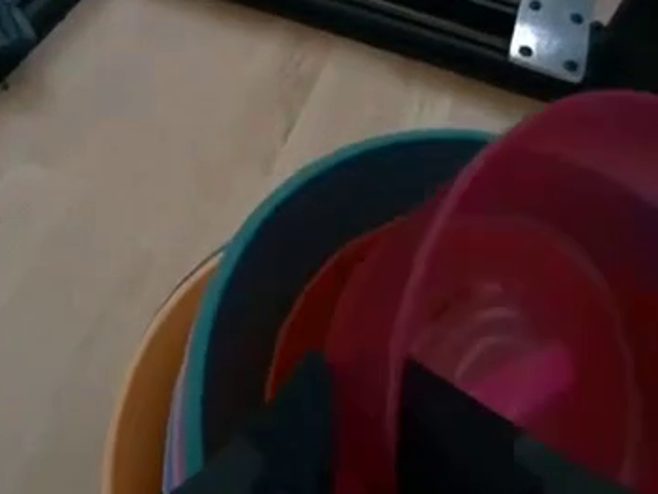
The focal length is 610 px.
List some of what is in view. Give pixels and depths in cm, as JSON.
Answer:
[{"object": "pink bowl", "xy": [604, 309], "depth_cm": 15.3}]

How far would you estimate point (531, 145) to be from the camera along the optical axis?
12.8cm

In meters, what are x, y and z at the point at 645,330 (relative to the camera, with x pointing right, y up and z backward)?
(0.080, -0.021, -0.155)

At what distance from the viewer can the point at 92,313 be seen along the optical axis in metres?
0.282

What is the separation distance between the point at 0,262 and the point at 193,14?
22.1 centimetres

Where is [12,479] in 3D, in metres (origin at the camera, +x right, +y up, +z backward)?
(-0.128, -0.094, -0.235)

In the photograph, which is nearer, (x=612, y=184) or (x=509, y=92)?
(x=612, y=184)

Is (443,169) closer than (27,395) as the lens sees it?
Yes

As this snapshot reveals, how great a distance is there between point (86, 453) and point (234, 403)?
0.529 feet

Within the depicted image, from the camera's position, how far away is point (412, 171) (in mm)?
162

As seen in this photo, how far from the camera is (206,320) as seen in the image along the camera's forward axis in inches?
4.64

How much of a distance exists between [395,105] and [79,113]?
0.635 ft

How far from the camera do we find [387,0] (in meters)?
0.455

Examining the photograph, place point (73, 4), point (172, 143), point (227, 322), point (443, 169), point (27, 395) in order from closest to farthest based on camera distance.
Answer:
1. point (227, 322)
2. point (443, 169)
3. point (27, 395)
4. point (172, 143)
5. point (73, 4)

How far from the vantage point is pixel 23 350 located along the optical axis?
0.875 ft

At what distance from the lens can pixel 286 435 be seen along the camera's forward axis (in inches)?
2.85

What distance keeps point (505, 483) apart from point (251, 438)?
0.096 ft

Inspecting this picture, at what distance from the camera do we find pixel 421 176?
6.40 inches
